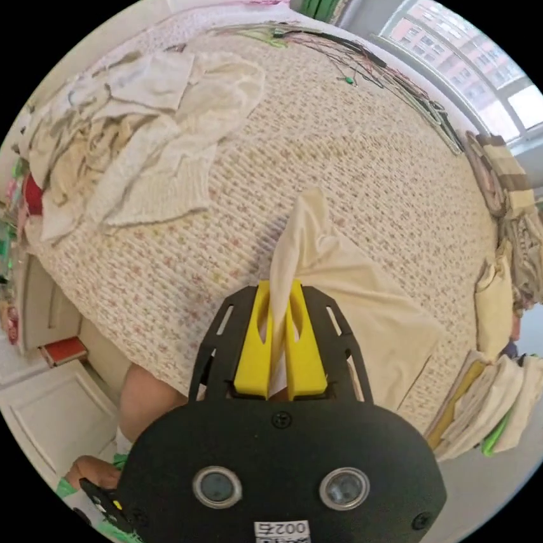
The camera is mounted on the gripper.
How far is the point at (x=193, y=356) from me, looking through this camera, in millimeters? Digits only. 239
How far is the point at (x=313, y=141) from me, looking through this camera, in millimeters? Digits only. 287
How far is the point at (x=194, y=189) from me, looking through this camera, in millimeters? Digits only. 236
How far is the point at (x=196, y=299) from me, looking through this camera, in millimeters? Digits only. 246
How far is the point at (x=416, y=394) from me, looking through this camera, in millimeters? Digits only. 250
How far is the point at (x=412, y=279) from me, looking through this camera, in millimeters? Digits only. 271
